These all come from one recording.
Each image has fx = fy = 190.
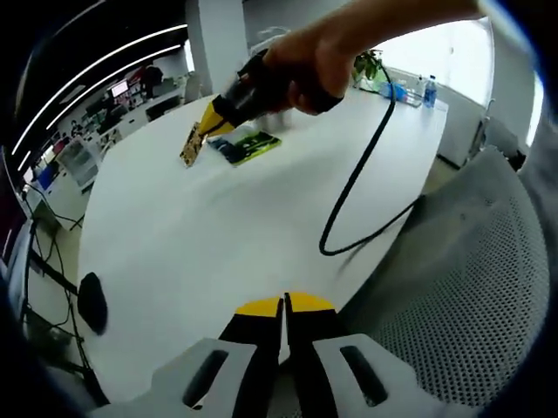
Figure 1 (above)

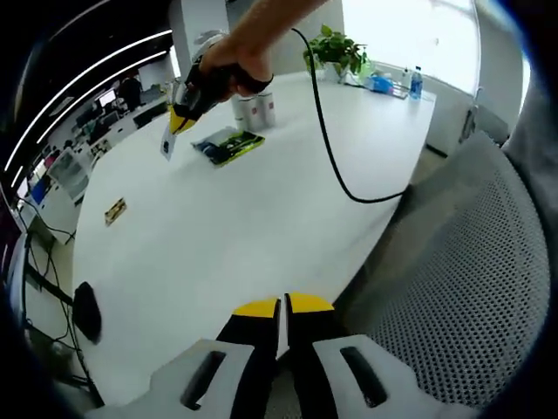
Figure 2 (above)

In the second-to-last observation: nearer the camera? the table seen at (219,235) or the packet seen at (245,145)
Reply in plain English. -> the table
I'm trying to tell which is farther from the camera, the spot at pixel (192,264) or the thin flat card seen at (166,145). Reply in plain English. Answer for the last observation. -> the thin flat card seen at (166,145)
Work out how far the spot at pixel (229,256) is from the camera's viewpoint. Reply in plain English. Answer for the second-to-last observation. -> 199 millimeters.
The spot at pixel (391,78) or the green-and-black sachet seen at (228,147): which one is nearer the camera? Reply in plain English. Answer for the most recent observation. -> It looks like the green-and-black sachet seen at (228,147) is nearer.
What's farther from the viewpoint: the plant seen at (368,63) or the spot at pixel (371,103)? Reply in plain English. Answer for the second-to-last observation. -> The plant seen at (368,63), it's more distant.
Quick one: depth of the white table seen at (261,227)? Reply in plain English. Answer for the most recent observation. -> Close to 214 millimeters.
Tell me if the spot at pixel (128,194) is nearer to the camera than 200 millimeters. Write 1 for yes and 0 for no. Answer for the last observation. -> 0
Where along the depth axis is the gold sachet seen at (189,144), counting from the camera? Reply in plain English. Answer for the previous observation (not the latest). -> Approximately 233 millimeters.
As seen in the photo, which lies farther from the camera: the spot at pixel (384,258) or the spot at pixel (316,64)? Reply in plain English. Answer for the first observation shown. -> My answer is the spot at pixel (384,258).
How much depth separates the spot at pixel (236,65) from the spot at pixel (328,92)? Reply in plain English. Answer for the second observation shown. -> 458 millimeters.
